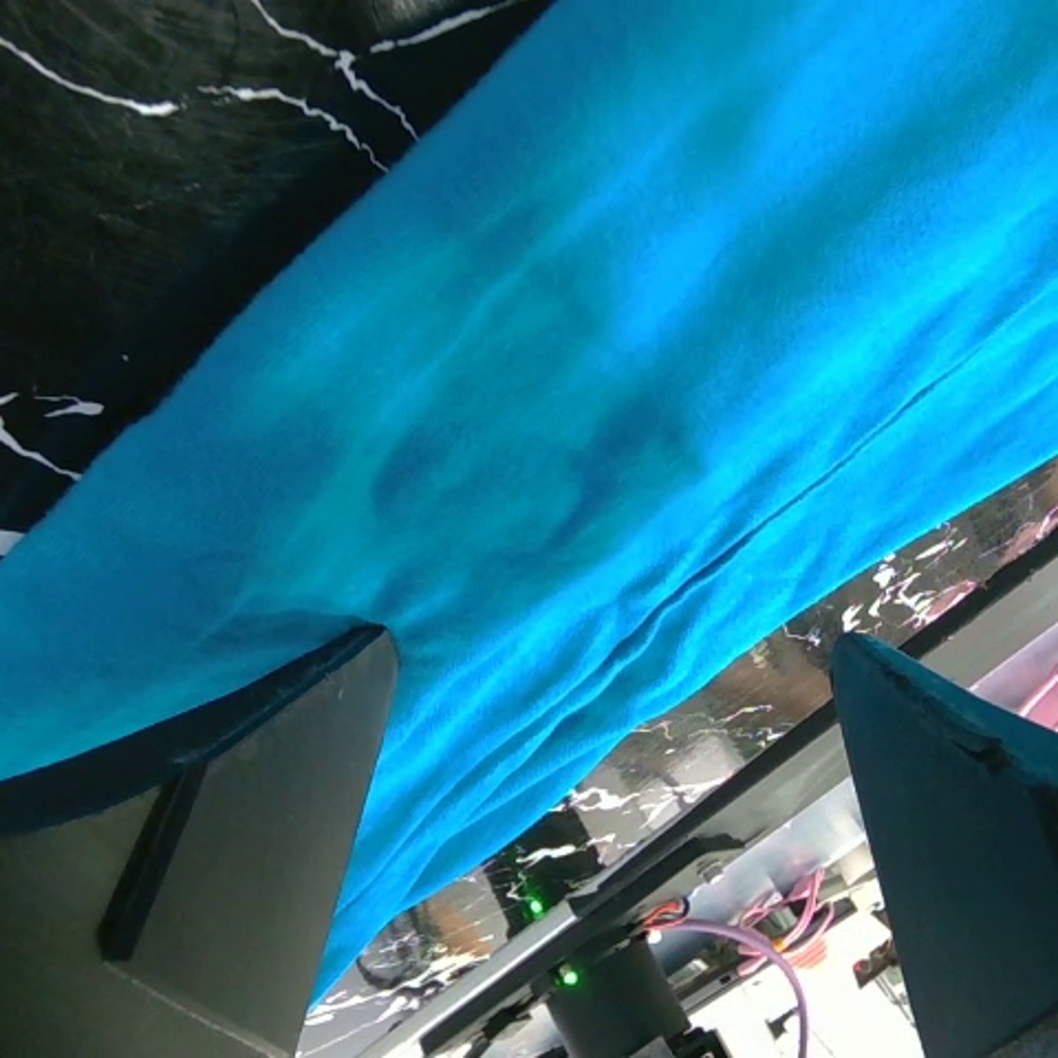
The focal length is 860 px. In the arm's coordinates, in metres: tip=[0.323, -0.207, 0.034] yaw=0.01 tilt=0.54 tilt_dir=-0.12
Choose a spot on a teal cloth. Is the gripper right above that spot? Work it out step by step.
Teal cloth: at (741, 285)
Spot straight below the gripper: (575, 603)
Error right in the picture ≈ 0.029 m
Error up in the picture ≈ 0.057 m
Picture right, in the arm's axes = (cos(yaw), sin(yaw)) = (cos(0.01), sin(0.01)) = (1.000, 0.010)
Picture up, in the arm's axes = (-sin(yaw), cos(yaw)) = (-0.010, 1.000)
Move = error right * picture right + error up * picture up = 0.029 * (1.000, 0.010) + 0.057 * (-0.010, 1.000) = (0.028, 0.057) m
Target = tip + move = (0.323, -0.207) + (0.028, 0.057) = (0.351, -0.150) m
Distance to move = sqrt(0.028^2 + 0.057^2) = 0.064 m
Lined up (within 0.02 m)? 0.064 >= 0.02, so no
